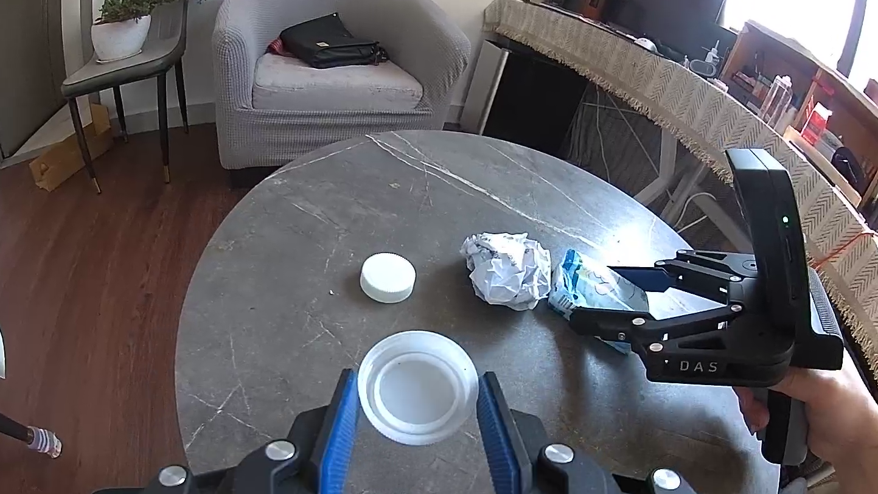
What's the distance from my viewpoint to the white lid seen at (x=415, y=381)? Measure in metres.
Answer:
around 0.126 metres
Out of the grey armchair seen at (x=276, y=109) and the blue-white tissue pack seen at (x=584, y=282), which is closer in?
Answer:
the blue-white tissue pack
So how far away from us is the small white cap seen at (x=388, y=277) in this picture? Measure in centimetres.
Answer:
around 20.9 centimetres
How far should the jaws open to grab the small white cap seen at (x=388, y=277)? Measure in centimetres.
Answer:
around 3.0 centimetres
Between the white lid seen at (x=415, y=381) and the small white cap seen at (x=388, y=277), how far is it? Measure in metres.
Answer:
around 0.092 metres
